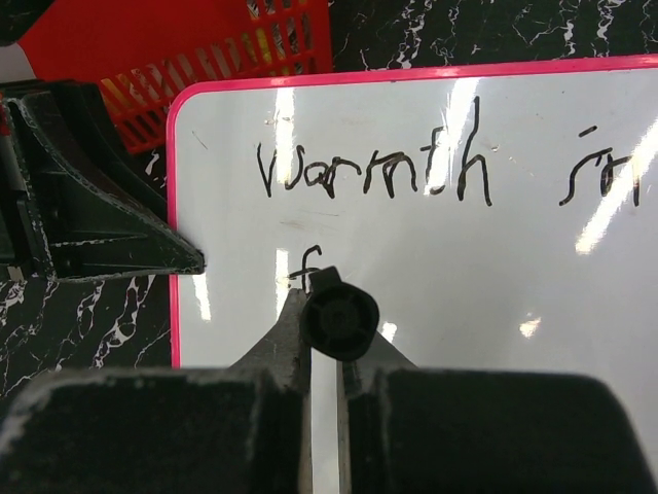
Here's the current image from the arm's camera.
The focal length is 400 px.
What's the distance from my viewpoint to the surface at column 336, row 144? (Unit: metres) Just the number.
Answer: 0.215
Is the surface at column 638, row 406 in front of the marker at column 339, row 321, as seen from the camera? Write 1 for yes and 0 for no.
Answer: 0
Which has the lower depth value, the surface at column 146, row 248 or the surface at column 25, row 205?
Answer: surface at column 25, row 205
What's the depth to the surface at column 392, row 134? (Unit: metres) Just the number.
Answer: 0.207
I'm checking: the surface at column 337, row 347 further than 0.04 meters from the camera? Write 1 for yes and 0 for no.
Answer: 1
Estimate the distance between the camera and the surface at column 431, row 145. (Unit: metres) Just the number.
Answer: 0.202
How far from the marker at column 339, row 321 is the surface at column 337, row 347? (Unit: metres) Just the number.
Answer: 0.005
